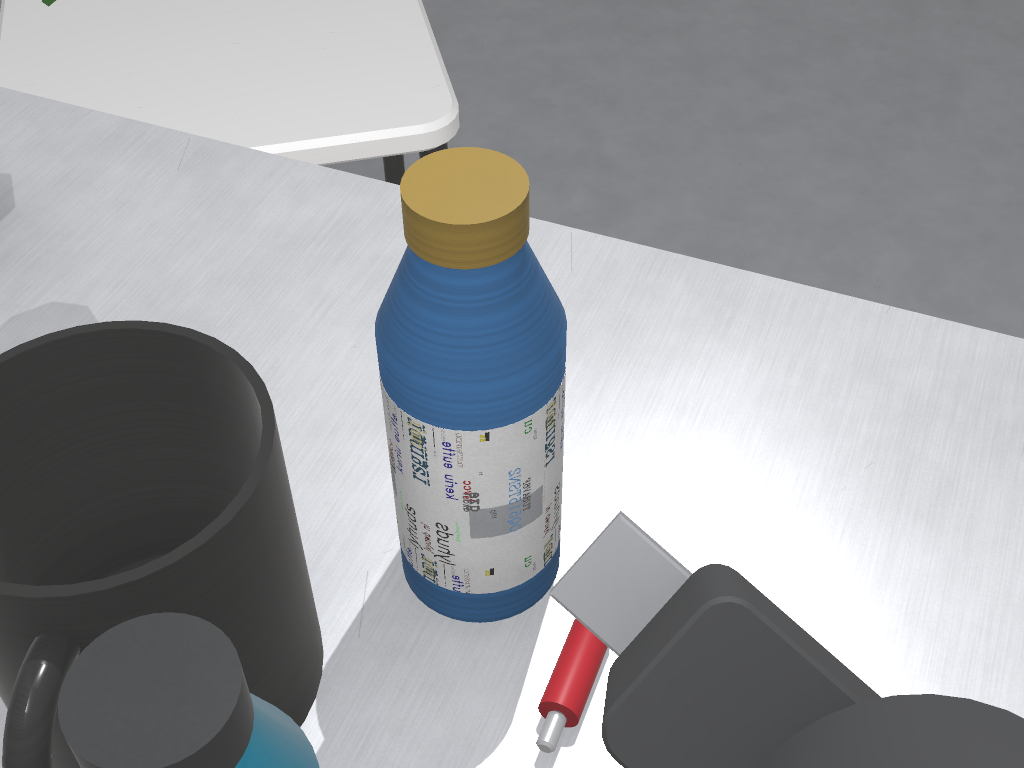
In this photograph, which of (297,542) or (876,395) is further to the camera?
(876,395)

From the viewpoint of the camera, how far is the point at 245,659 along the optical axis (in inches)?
12.07

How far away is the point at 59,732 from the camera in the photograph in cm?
30.6

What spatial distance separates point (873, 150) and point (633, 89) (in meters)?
0.398

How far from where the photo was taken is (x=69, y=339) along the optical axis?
319 mm

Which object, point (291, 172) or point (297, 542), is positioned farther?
point (291, 172)

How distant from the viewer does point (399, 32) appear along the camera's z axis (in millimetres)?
1272

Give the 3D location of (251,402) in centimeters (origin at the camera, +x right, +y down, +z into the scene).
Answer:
(-6.6, 0.5, 31.4)

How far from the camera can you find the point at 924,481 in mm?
409

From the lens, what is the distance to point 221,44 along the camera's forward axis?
4.128 ft

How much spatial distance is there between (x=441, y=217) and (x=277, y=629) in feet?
0.376

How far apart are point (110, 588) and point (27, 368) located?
0.082 meters

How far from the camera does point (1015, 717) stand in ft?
0.523

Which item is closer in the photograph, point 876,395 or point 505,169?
point 505,169

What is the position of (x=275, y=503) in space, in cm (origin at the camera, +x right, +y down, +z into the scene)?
(-5.6, 2.9, 29.6)

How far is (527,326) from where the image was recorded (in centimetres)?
30.1

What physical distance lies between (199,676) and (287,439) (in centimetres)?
22.0
